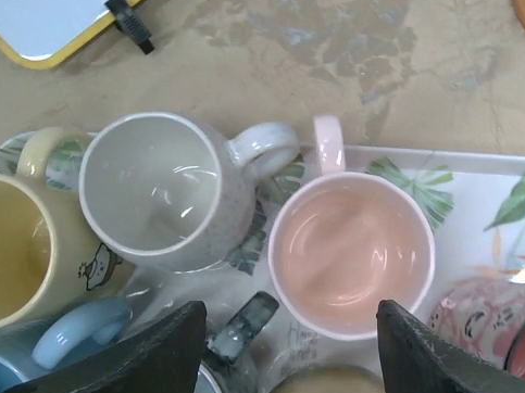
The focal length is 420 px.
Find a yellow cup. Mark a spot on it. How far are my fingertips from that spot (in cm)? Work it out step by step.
Where the fingertips would meet: pixel (290, 310), depth ≈ 14.8 cm
Yellow cup: pixel (34, 262), depth ≈ 28.0 cm
Forward = object depth − fingertip depth = 28.0 − 14.8 = 13.2 cm
Right of the fingertips ≈ -17.9 cm
Down from the fingertips ≈ -0.9 cm
Total distance = √(forward² + right² + down²) = √(13.2² + (-17.9)² + (-0.9)²) = 22.3 cm
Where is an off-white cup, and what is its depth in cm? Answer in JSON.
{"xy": [167, 187], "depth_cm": 30.5}
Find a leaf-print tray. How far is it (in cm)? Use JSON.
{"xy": [520, 219], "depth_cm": 31.6}
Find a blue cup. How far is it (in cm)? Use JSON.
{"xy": [2, 360], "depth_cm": 21.9}
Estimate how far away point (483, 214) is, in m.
0.315
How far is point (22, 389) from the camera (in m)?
0.075
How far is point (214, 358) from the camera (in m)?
0.229
